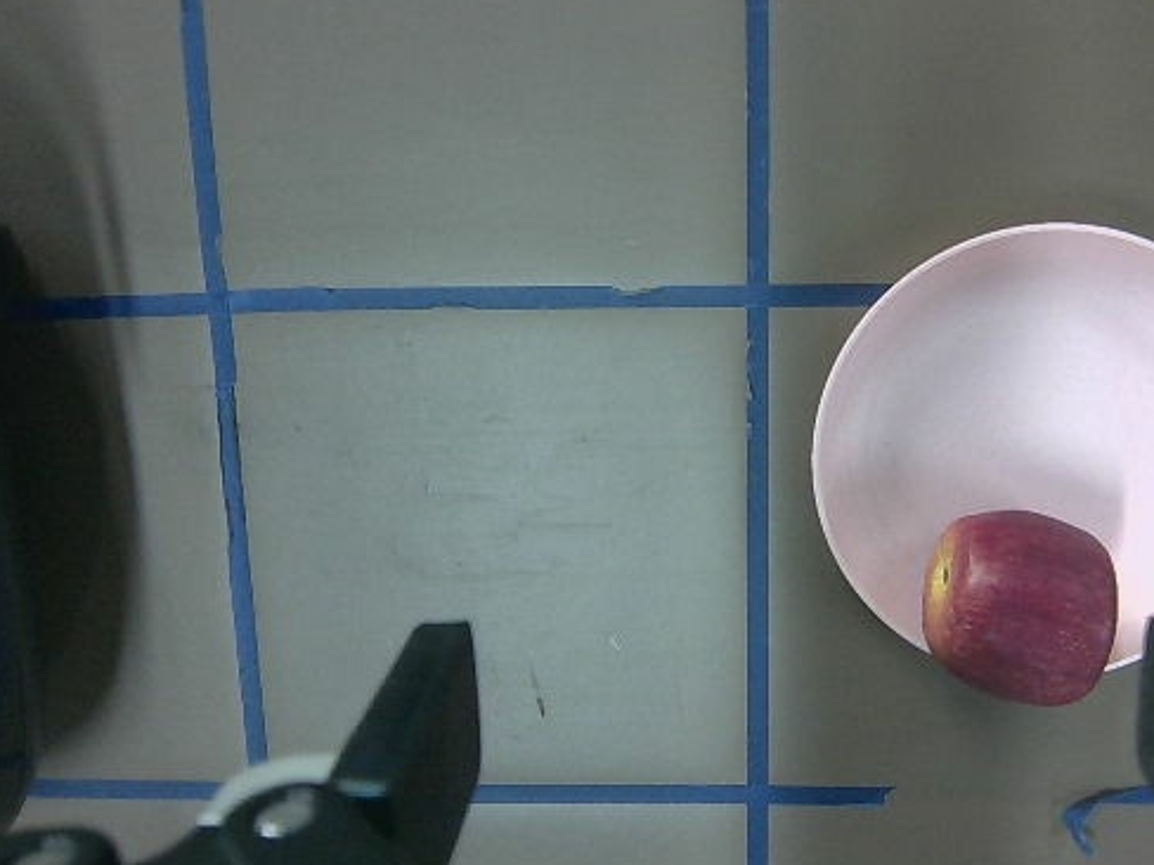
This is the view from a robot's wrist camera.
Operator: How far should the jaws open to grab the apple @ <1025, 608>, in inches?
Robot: 3.0 inches
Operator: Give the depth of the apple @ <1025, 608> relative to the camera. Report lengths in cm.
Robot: 42.3 centimetres
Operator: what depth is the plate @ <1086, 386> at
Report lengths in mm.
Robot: 480 millimetres
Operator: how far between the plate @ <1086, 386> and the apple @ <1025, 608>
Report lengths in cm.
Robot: 11.0 centimetres
